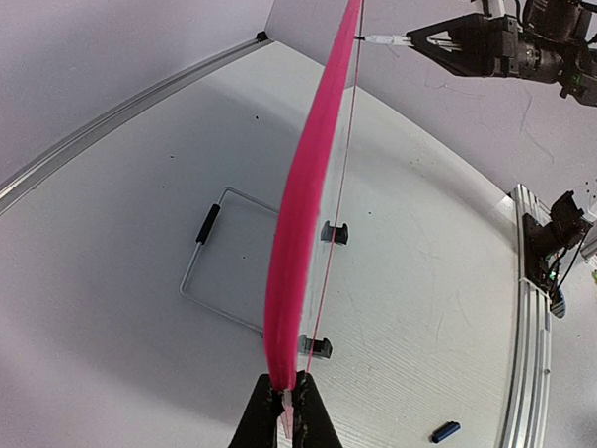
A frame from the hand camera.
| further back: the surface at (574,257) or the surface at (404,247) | the surface at (574,257) |
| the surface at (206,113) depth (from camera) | 50.6 cm |
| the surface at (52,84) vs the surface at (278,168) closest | the surface at (52,84) |
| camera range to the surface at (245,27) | 67.8 cm |
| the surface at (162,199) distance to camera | 39.2 cm |
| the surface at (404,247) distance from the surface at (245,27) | 59.5 cm |
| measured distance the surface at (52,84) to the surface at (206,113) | 24.7 cm |
